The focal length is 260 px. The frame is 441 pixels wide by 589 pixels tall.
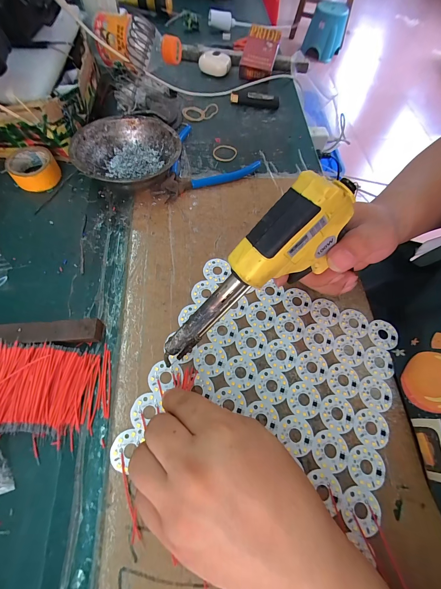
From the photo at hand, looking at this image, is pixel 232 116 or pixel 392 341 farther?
pixel 232 116

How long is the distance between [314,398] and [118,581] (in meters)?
0.20

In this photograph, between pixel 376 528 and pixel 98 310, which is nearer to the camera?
pixel 376 528

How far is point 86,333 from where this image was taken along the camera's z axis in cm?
23.5

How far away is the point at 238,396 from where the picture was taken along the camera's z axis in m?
0.23

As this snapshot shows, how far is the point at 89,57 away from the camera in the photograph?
0.35 metres

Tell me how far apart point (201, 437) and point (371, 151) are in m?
2.85

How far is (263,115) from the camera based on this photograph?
421mm

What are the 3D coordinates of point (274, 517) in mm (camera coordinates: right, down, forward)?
(27, 114, 131)

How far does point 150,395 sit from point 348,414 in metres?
0.18

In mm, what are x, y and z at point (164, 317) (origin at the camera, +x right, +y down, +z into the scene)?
(-57, 23, 258)

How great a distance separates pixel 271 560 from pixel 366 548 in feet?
0.38

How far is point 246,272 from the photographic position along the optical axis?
0.560 feet

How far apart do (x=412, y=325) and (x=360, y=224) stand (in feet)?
0.41

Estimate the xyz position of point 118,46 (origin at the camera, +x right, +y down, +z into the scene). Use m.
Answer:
(-0.149, -0.362, 0.374)

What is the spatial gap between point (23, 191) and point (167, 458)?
0.36 metres

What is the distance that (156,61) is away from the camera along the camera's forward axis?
401mm

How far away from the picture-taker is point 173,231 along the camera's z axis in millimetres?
305

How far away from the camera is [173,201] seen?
1.053ft

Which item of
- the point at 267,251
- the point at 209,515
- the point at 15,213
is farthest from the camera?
the point at 15,213

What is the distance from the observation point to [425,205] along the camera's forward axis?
26.5 centimetres

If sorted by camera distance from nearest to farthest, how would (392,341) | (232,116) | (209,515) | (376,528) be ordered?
(209,515) → (376,528) → (392,341) → (232,116)

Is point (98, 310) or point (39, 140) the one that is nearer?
point (98, 310)
